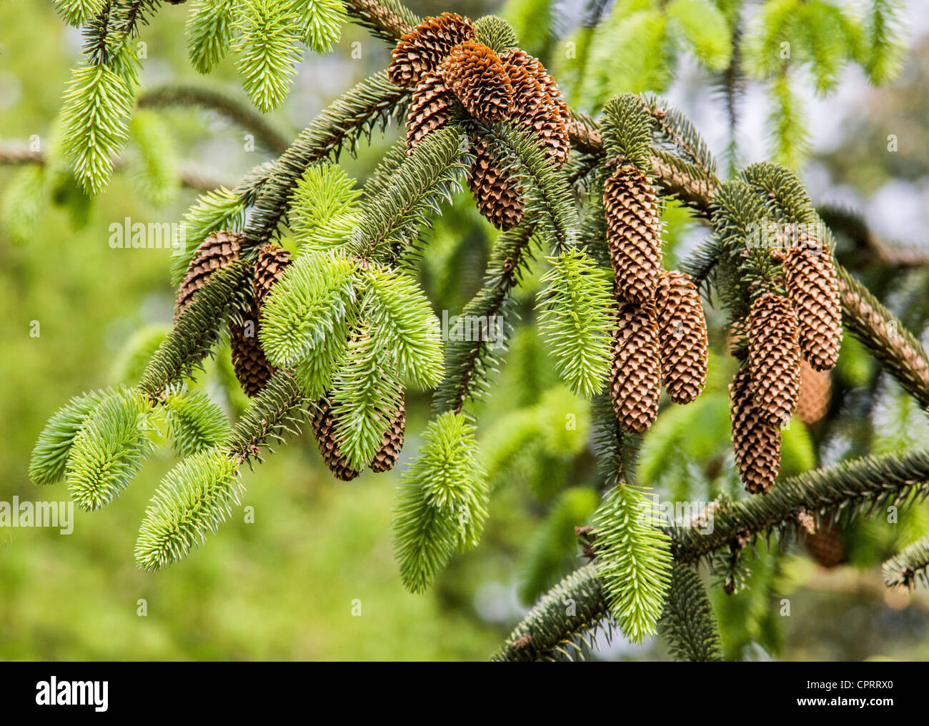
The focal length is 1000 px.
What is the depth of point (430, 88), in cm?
50.6
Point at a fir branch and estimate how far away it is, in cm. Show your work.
Position in the image: (488, 309)
Opposite edges: (451, 409), (527, 224)
Apparent size = √((527 − 451)² + (409 − 224)²) = 200 px
Actual size ≈ 11.3 cm
Depth = focal length × actual size / apparent size = 1000 × 11.3 / 200 = 56.5 cm
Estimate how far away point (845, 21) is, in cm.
81.8
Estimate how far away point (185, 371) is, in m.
0.516
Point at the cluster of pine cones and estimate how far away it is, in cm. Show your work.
Position in the image: (649, 307)
Opposite edges: (629, 164), (649, 426)
Apparent size = √((649 − 629)² + (426 − 164)²) = 263 px
Actual size ≈ 13.1 cm
Depth = focal length × actual size / apparent size = 1000 × 13.1 / 263 = 49.8 cm
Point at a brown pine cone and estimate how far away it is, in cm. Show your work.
Position in the image: (632, 233)
Opposite edges: (625, 166), (640, 301)
Apparent size = √((640 − 625)² + (301 − 166)²) = 136 px
Actual size ≈ 6.8 cm
Depth = focal length × actual size / apparent size = 1000 × 6.8 / 136 = 50.0 cm
